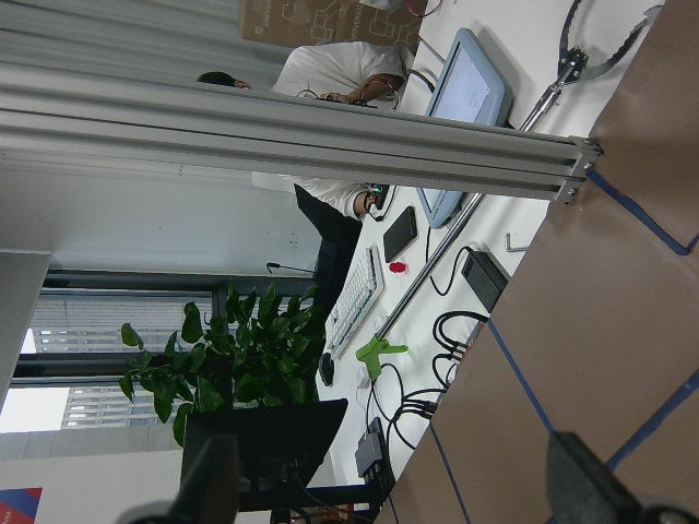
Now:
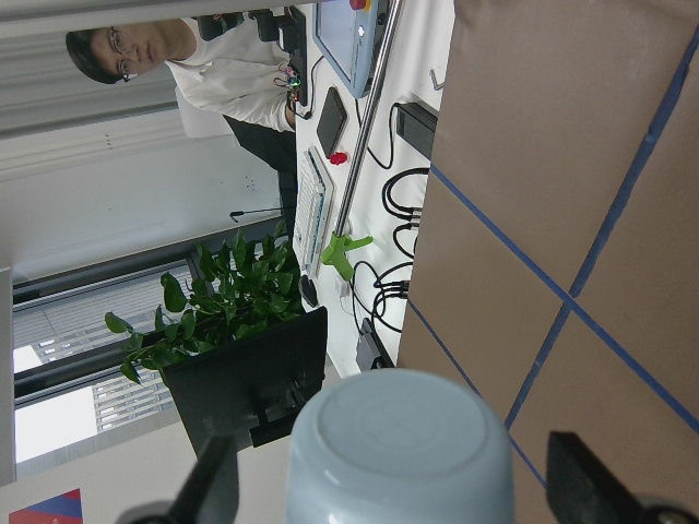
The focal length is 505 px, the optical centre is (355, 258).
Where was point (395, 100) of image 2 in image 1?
[467, 244]
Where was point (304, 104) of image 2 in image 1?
[378, 207]
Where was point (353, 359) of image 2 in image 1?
[351, 451]
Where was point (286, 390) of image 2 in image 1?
[284, 464]
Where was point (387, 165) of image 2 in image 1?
[442, 292]
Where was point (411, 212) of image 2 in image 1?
[455, 345]
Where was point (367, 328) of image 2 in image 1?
[376, 426]
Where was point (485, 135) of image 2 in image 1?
[546, 318]
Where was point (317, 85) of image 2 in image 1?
[396, 199]
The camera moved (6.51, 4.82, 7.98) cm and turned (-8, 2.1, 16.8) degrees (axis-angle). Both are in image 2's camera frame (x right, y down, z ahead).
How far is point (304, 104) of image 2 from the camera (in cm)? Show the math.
Match in image 1: (378, 207)
Lens distortion: small
Without the rotation = (378, 207) rotated by (8, -2.1, -16.8) degrees = (334, 133)
Parallax in x = 334 - 304 = 30 px
Pixels from centre = 334 - 355 = -21 px
Depth = (focal length × move right - pixels from centre × move ahead) / parallax = (505 × 6.51 - (-21) × 7.98) / 30 = (3287.55 - (-167.58)) / 30 = 3455.13 / 30 = 115.2 cm
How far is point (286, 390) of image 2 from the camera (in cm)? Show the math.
Match in image 1: (284, 464)
Lens distortion: small
Without the rotation = (284, 464) rotated by (8, -2.1, -16.8) degrees = (319, 401)
Parallax in x = 319 - 286 = 33 px
Pixels from centre = 319 - 355 = -36 px
Depth = (focal length × move right - pixels from centre × move ahead) / parallax = (505 × 6.51 - (-36) × 7.98) / 33 = (3287.55 - (-287.28)) / 33 = 3574.83 / 33 = 108.3 cm
